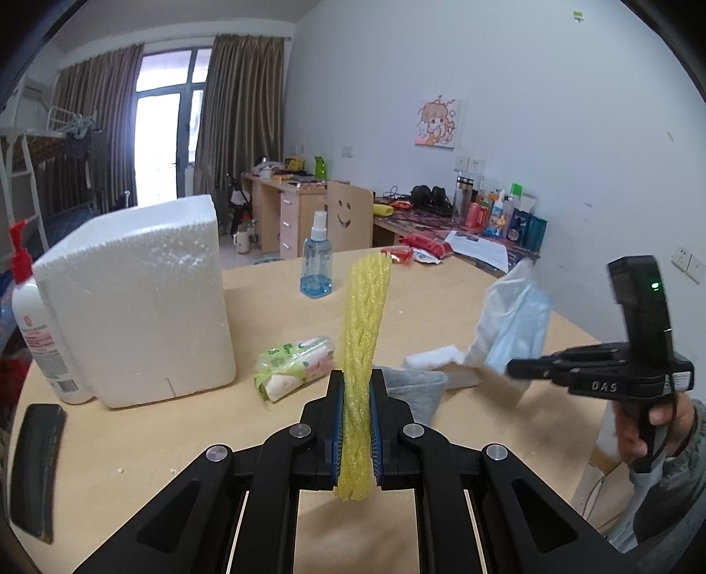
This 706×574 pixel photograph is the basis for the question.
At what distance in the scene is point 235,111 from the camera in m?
2.44

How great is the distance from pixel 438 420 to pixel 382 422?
189 millimetres

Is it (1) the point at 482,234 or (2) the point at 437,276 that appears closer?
(2) the point at 437,276

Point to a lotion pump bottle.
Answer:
(40, 326)

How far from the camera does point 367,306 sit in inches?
4.28

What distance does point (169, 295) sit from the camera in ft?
0.56

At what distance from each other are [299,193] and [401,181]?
631 mm

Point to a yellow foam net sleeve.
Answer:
[364, 318]

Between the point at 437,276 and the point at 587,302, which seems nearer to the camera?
the point at 437,276

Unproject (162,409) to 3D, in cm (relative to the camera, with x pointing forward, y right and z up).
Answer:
(19.8, -18.4, -9.8)

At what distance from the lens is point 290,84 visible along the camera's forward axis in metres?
2.50

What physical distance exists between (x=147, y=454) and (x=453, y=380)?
31.1 cm

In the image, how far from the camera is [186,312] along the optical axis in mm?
184

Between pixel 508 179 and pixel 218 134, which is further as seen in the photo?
pixel 218 134

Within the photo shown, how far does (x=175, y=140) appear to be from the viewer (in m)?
2.36

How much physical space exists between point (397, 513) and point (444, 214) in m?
1.23

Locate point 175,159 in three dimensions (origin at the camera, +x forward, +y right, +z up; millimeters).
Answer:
(2485, -2250, 1859)

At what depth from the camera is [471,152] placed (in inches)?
43.16

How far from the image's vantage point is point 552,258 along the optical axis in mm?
915
